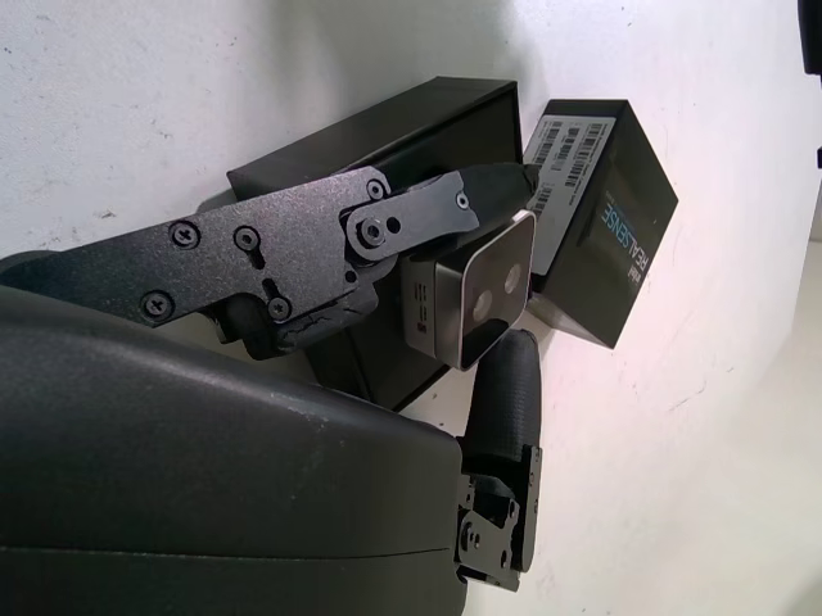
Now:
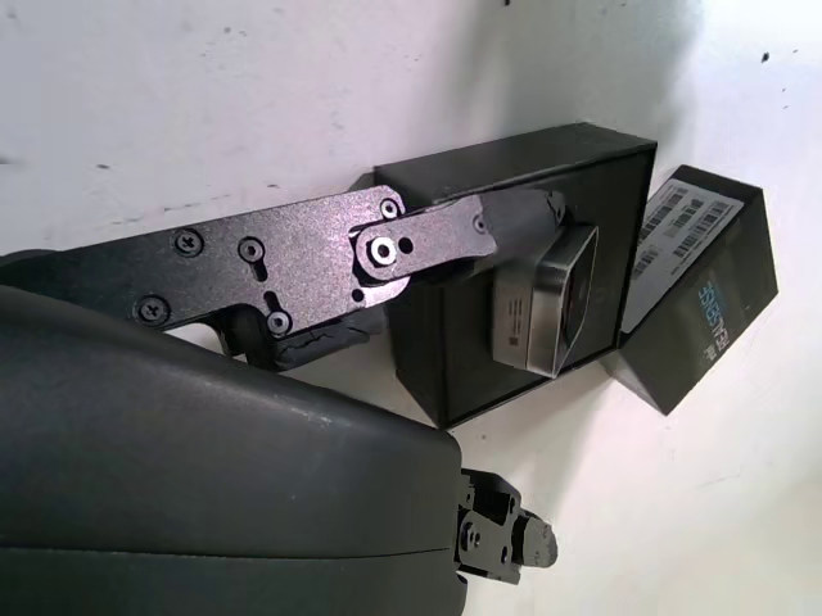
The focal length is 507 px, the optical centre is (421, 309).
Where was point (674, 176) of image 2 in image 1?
[546, 112]
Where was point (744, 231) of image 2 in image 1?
[624, 145]
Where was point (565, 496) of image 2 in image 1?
[546, 459]
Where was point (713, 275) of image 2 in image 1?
[610, 196]
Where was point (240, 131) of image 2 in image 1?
[46, 163]
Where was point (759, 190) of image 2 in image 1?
[625, 102]
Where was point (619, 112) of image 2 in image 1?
[469, 59]
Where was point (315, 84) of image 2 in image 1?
[120, 93]
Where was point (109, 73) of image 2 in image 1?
out of view
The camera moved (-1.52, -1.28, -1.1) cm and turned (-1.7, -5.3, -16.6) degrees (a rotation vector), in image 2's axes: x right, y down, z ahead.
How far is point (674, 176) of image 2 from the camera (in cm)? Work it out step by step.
Same point in image 1: (546, 112)
Lens distortion: small
Corrected for the turn = (546, 112) rotated by (1.7, 5.3, 16.6) degrees = (654, 141)
Shift in y = 141 - 176 = -35 px
Pixels from centre = 141 - 309 = -168 px
Depth = (focal length * move down - pixels from centre * move ahead) / shift = (507 * (-1.28) - (-168) * (-1.1)) / (-35) = (-648.96 - 184.8) / (-35) = -833.76 / (-35) = 23.8 cm
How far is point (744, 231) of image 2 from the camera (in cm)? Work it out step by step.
Same point in image 1: (624, 145)
Lens distortion: small
Corrected for the turn = (624, 145) rotated by (1.7, 5.3, 16.6) degrees = (726, 196)
Shift in y = 196 - 231 = -35 px
Pixels from centre = 196 - 309 = -113 px
Depth = (focal length * move down - pixels from centre * move ahead) / shift = (507 * (-1.28) - (-113) * (-1.1)) / (-35) = (-648.96 - 124.3) / (-35) = -773.26 / (-35) = 22.1 cm
